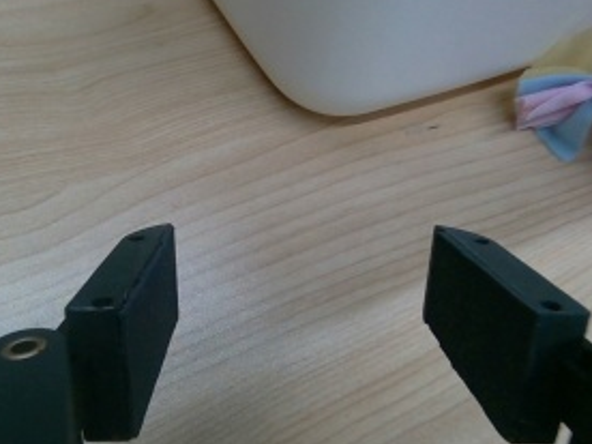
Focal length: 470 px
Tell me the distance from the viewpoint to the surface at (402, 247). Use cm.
17.3cm
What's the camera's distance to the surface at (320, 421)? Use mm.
134mm
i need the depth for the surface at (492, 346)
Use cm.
8.1cm
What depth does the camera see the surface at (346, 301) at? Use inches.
6.2in
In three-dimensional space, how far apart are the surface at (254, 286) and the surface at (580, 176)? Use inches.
6.0in
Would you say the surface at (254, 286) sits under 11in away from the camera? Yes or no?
Yes
